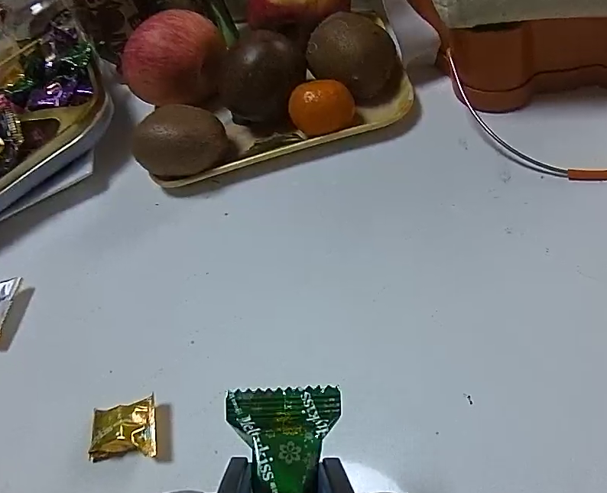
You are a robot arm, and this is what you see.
Determine the distance from the spot at pixel (438,276) to the green candy located at (287,449). Report lengths in cm.
=> 18.1 cm
The spot at pixel (569,56) — depth (cm)?
=> 32.4 cm
How far off is the spot at pixel (420,351) from the spot at pixel (398,347) (cm)?
=> 1.1 cm
What's the depth of the green candy located at (287,449) in this frame (cm)?
=> 13.1 cm
